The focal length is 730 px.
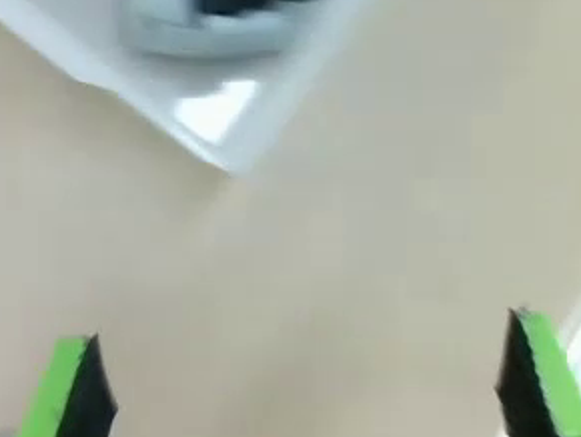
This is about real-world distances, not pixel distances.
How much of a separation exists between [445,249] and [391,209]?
3.7 cm

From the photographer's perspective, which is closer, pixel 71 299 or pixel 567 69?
pixel 71 299

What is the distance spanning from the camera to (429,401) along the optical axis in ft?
1.23

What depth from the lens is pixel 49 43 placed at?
264 millimetres

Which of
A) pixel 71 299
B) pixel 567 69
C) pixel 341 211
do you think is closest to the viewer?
pixel 71 299

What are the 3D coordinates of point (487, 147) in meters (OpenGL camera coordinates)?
(0.108, 0.037, -0.385)

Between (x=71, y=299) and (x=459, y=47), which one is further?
(x=459, y=47)

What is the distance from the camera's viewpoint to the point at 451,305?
1.241 ft

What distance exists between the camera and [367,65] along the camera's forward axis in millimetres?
369

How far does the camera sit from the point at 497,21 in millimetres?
388

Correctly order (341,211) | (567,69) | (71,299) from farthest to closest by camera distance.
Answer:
1. (567,69)
2. (341,211)
3. (71,299)

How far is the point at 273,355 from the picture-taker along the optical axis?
1.166 feet

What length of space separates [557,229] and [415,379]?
0.383ft

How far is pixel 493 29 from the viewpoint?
1.269 ft

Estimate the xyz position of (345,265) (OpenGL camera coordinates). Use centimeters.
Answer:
(2.8, -2.4, -36.5)

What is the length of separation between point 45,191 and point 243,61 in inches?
4.59

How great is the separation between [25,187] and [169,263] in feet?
0.26

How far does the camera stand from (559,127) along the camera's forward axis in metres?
0.40

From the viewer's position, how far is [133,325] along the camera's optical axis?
13.38 inches

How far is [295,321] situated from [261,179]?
72 mm

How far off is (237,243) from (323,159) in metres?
0.06

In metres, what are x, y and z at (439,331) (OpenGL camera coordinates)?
(0.079, -0.061, -0.376)
